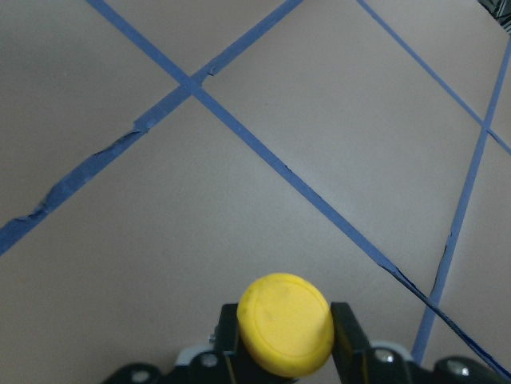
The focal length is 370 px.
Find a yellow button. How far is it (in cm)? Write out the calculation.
Position in the image: (284, 316)
Endpoints: (240, 333), (330, 317)
Span in the image = √((330 − 240)² + (333 − 317)²) = 91 px
Actual span ≈ 3.5 cm
Depth = focal length × actual span / span in the image = 370 × 3.5 / 91 = 14.2 cm
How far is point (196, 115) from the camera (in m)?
0.25
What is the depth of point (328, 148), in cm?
29.2
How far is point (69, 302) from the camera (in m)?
0.18
